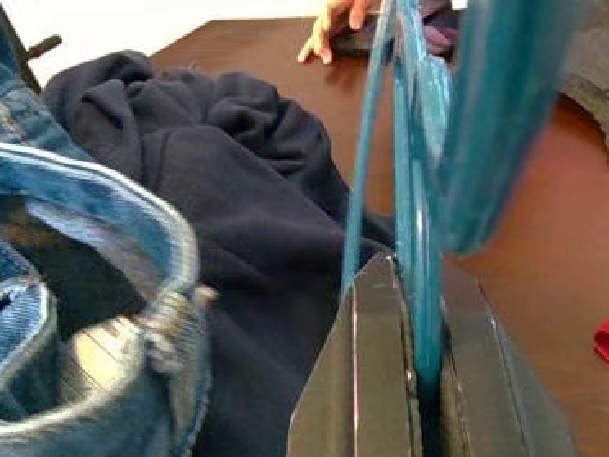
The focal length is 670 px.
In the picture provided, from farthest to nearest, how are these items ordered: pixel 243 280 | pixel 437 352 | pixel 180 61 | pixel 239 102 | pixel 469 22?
1. pixel 180 61
2. pixel 239 102
3. pixel 243 280
4. pixel 437 352
5. pixel 469 22

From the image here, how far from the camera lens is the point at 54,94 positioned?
34.2cm

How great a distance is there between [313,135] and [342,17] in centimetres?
45.6

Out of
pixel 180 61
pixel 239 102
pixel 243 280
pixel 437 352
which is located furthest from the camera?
pixel 180 61

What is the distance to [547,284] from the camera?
360mm

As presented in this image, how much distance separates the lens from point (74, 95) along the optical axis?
0.33 metres

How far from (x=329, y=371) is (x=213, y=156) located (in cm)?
21.6

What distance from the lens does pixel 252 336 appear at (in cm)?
24.7

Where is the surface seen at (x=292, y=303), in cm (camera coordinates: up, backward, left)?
(-3.0, -26.6, 0.5)

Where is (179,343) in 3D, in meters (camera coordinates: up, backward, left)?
(-0.029, -0.174, 0.032)

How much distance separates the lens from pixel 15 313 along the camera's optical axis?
0.20 meters

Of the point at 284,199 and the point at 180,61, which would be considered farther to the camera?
the point at 180,61

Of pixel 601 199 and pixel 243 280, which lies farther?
pixel 601 199

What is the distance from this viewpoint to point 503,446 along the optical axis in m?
0.07

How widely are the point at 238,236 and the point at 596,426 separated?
6.86 inches

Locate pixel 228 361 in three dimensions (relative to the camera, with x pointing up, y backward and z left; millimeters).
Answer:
(-46, -234, 26)

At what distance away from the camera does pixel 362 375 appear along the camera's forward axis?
7.5 centimetres

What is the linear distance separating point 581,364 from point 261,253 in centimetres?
16.6

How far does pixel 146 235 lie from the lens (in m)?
0.20

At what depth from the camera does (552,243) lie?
38.7 cm

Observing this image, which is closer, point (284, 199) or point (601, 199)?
point (284, 199)

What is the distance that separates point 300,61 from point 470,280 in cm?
73.1
